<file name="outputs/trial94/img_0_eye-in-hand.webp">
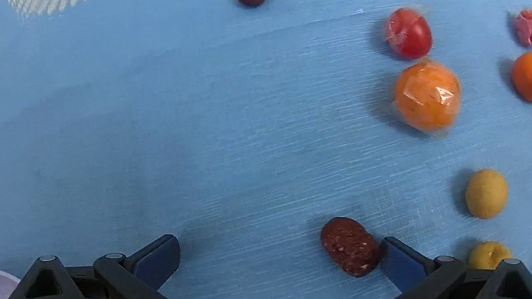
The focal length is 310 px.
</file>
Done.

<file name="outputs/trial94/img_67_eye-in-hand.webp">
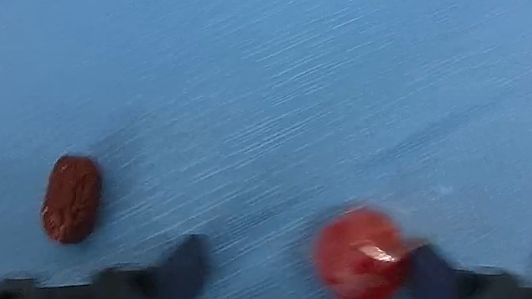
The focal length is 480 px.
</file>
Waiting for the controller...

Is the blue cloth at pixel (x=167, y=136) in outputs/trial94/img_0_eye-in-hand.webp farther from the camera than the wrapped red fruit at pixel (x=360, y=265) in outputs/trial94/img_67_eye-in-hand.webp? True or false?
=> true
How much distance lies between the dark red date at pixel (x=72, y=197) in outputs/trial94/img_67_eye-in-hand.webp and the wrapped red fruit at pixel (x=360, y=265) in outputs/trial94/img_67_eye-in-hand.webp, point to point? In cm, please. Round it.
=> 10 cm
